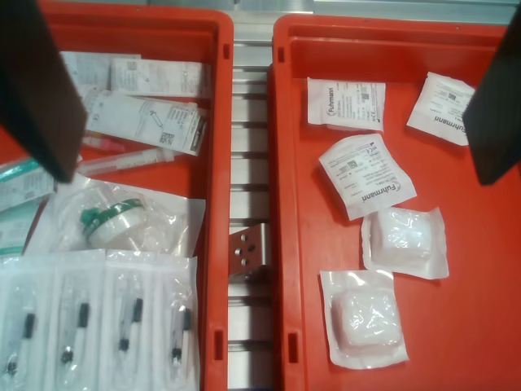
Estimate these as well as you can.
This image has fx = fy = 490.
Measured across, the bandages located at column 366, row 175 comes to 6.9 cm.
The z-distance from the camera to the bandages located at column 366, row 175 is 49.6 cm.
